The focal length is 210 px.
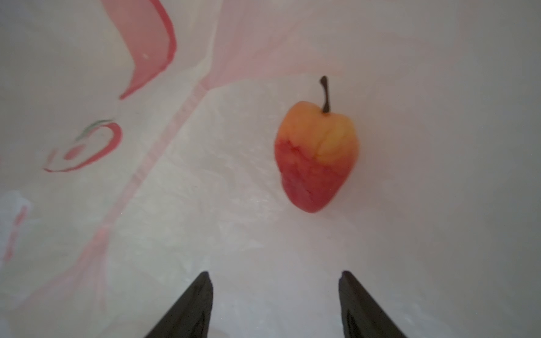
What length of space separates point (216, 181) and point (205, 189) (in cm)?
1.6

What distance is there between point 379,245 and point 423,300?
3.9 cm

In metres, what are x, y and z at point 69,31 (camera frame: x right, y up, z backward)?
(-0.316, 0.202, -0.327)

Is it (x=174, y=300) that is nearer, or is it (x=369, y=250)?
(x=369, y=250)

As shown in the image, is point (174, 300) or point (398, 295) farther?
point (174, 300)

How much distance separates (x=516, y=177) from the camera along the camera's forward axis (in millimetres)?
116

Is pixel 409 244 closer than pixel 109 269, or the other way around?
pixel 409 244

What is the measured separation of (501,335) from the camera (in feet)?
0.364

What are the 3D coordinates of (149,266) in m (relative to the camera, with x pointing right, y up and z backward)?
(-0.144, -0.109, -0.250)

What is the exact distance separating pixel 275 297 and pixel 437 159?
0.176 m

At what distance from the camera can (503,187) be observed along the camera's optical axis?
11.9 cm

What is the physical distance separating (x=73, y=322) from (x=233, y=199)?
0.837 ft

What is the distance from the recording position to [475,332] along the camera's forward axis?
117mm

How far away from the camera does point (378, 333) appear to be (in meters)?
0.061

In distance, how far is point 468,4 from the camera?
144 millimetres

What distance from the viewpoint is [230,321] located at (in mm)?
212

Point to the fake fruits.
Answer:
(316, 159)

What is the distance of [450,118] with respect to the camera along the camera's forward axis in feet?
0.458
